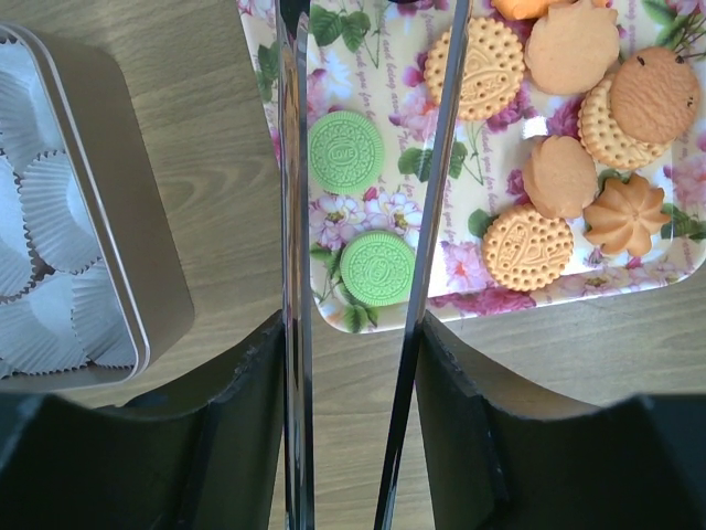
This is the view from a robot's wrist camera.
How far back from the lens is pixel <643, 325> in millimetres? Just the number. 253
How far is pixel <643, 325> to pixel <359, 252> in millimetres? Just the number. 175
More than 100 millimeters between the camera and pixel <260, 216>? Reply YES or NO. YES
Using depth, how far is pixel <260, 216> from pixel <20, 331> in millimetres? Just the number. 175
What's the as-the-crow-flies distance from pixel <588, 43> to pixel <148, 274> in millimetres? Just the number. 250
